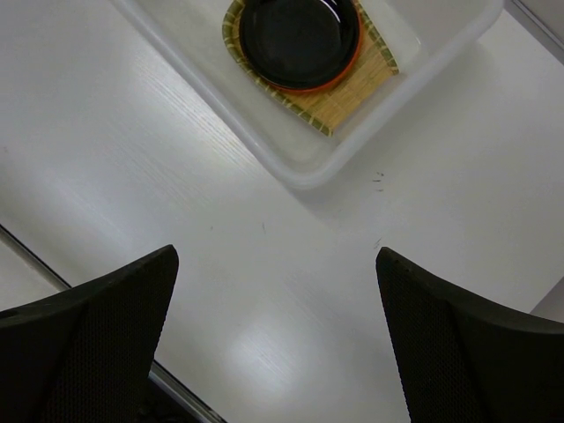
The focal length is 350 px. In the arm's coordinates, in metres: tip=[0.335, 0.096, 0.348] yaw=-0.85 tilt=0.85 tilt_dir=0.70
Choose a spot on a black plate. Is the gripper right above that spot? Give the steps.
Black plate: at (300, 43)
Where the gripper would land: (280, 218)
Error right in the image: about 0.026 m
Error up in the image: about 0.226 m
Image right, in the arm's axes = (cos(yaw), sin(yaw)) = (cos(-0.85), sin(-0.85)) = (0.660, -0.751)
Image up, in the arm's axes = (-sin(yaw), cos(yaw)) = (0.751, 0.660)
Move = error right * image right + error up * image up = 0.026 * (0.660, -0.751) + 0.226 * (0.751, 0.660) = (0.187, 0.130) m
Target = tip + move = (0.335, 0.096) + (0.187, 0.130) = (0.522, 0.226) m
Length of the move = sqrt(0.187^2 + 0.130^2) = 0.228 m
Lined up (within 0.02 m)? 0.228 >= 0.02, so no
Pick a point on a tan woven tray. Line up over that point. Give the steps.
Tan woven tray: at (323, 109)
Where the gripper would land: (280, 218)
Error right in the image: about 0.056 m
Error up in the image: about 0.144 m
Image right, in the arm's axes = (cos(yaw), sin(yaw)) = (cos(-0.85), sin(-0.85)) = (0.660, -0.751)
Image up, in the arm's axes = (-sin(yaw), cos(yaw)) = (0.751, 0.660)
Move = error right * image right + error up * image up = 0.056 * (0.660, -0.751) + 0.144 * (0.751, 0.660) = (0.145, 0.053) m
Target = tip + move = (0.335, 0.096) + (0.145, 0.053) = (0.480, 0.149) m
Length of the move = sqrt(0.145^2 + 0.053^2) = 0.154 m
Lined up before the move (within 0.02 m)? 0.154 >= 0.02, so no
